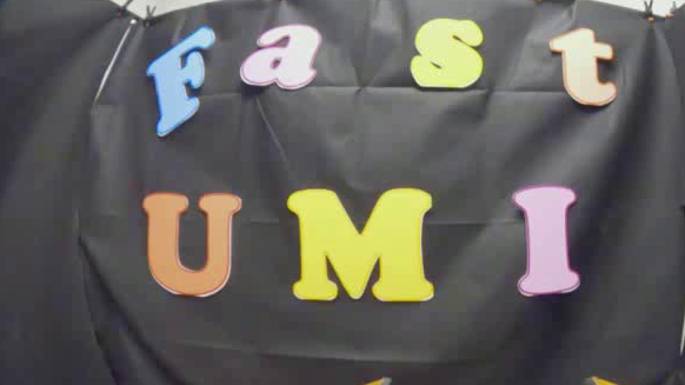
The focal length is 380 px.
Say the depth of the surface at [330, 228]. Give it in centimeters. 94 cm
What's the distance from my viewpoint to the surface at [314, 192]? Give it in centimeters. 97 cm
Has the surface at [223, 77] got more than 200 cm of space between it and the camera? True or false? False
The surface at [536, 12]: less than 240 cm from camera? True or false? True
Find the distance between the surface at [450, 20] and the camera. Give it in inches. 41 in
